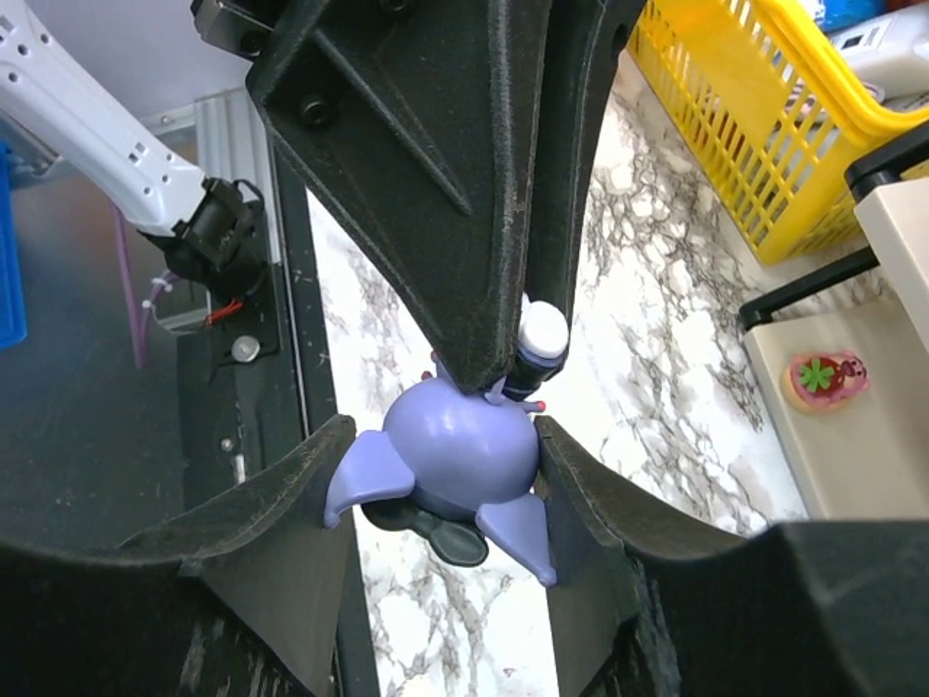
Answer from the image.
Could you tell me how far to the left or right the yellow basket located at x=765, y=102 is from the fingers? Report lengths in m. Format: JSON Positive means left.

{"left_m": -0.247}

What's the left-right separation from the fingertips to the dark purple figurine located at x=453, y=450? Report lengths in m. Format: JSON Count left as positive.

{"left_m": -0.003}

What's the along-axis gap between the gripper tips and the yellow basket located at x=765, y=102? Report lengths in m. Format: JSON

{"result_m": 0.360}

